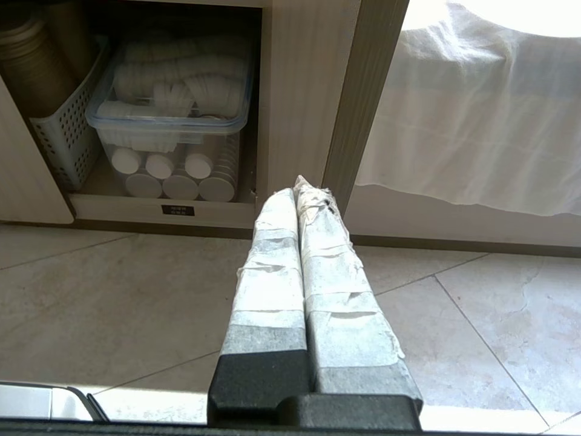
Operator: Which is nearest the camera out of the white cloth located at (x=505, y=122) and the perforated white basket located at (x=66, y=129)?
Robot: The white cloth.
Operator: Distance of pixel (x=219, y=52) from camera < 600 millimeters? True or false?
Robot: False.
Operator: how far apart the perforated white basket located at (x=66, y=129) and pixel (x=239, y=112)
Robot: Around 359 millimeters.
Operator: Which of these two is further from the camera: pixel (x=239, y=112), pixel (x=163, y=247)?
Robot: Pixel (x=163, y=247).
